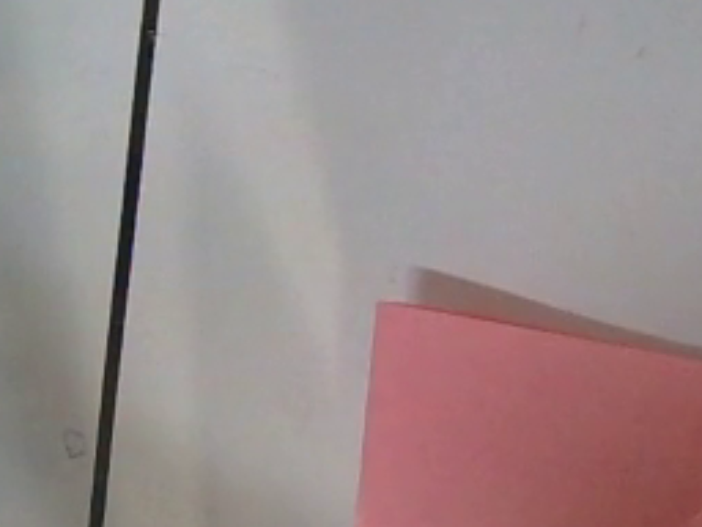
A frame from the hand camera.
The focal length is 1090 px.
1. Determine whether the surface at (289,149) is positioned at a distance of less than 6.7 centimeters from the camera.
no
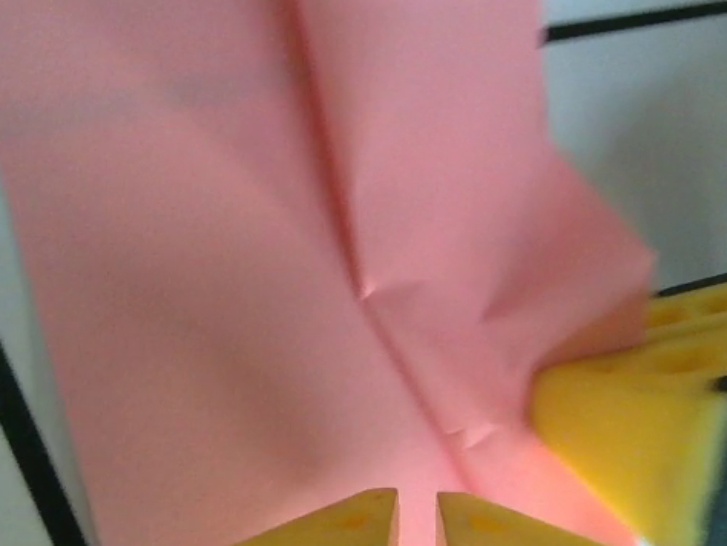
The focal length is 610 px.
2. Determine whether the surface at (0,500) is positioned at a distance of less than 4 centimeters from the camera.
no
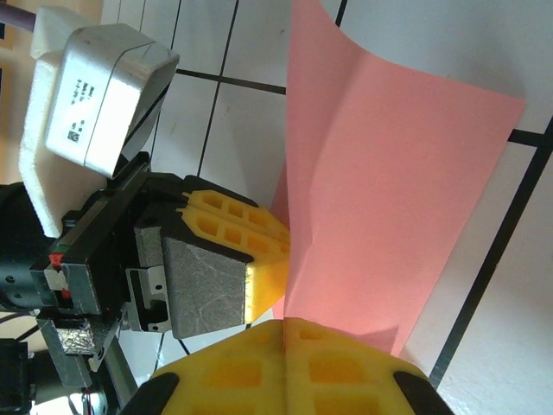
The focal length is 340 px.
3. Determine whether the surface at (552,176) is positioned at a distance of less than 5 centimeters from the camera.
no
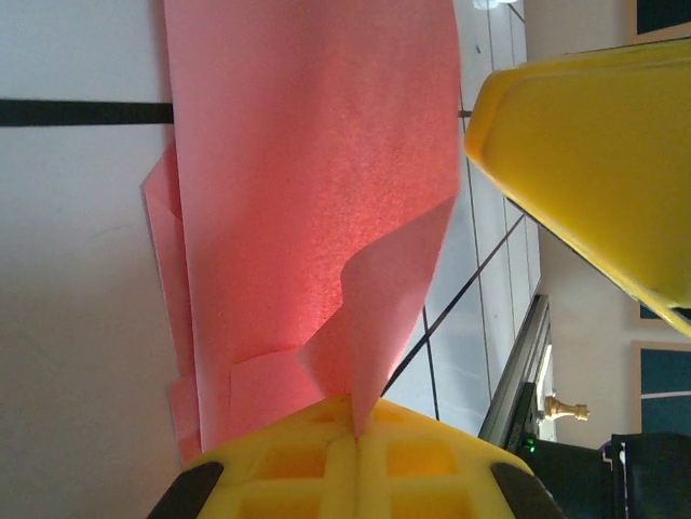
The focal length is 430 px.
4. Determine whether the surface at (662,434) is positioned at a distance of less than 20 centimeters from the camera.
no
